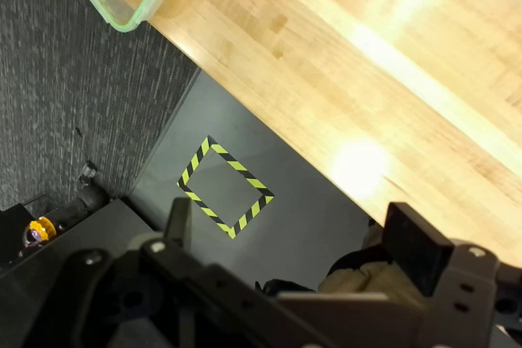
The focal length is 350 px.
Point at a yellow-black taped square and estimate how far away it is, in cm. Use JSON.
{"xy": [246, 172], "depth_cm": 192.1}
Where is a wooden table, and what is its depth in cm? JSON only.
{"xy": [301, 72], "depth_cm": 51.8}
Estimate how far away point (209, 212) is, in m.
2.23
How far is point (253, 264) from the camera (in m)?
2.23
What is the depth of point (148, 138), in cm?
224.7
